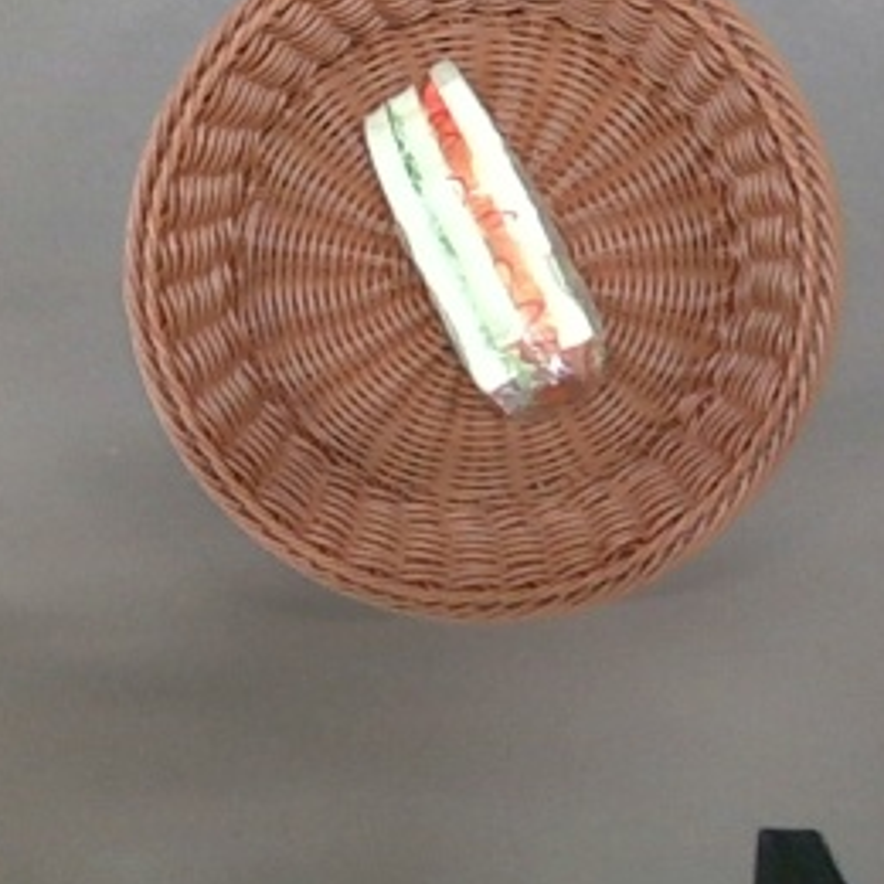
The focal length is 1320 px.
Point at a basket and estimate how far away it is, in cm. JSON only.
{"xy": [311, 389], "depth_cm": 59.4}
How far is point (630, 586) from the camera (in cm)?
56.9
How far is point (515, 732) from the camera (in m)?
0.65
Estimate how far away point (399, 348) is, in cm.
59.1
